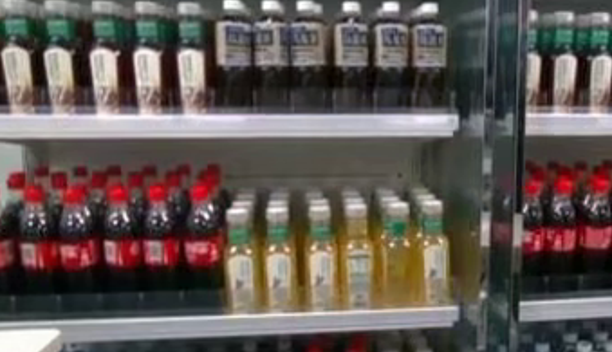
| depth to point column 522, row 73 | 37.8 in |
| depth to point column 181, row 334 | 42.1 in |
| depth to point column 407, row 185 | 54.5 in |
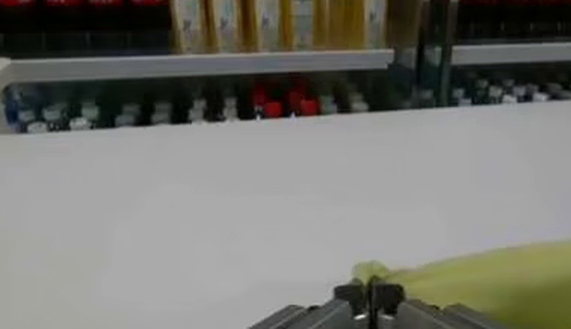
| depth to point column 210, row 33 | 38.2 in |
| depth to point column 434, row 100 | 38.0 in |
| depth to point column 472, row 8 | 40.1 in |
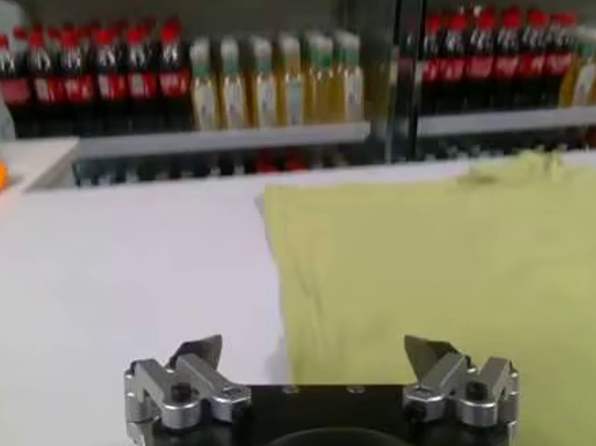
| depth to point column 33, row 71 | 34.6 in |
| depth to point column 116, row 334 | 11.6 in |
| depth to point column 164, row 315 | 12.2 in |
